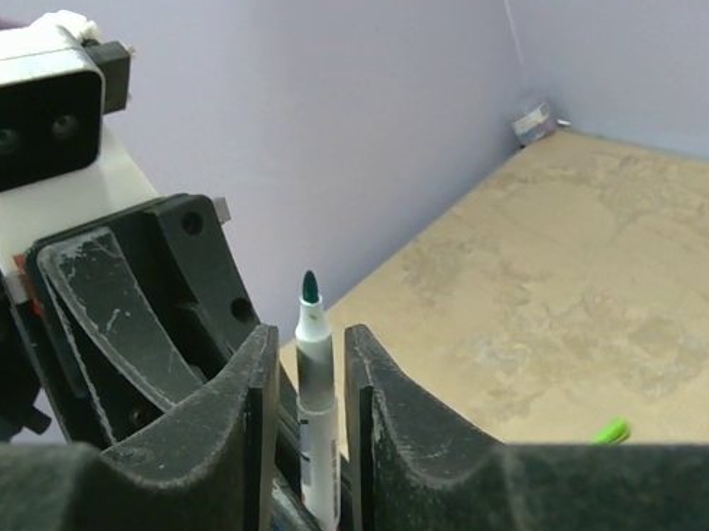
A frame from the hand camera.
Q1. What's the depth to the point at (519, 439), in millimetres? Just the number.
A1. 569

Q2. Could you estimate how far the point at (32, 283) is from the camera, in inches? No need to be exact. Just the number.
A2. 7

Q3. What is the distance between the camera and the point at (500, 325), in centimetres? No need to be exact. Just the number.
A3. 68

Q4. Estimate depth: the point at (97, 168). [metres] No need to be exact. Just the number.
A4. 0.20

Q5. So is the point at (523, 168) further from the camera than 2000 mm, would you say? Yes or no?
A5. no

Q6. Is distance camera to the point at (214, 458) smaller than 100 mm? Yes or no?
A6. yes

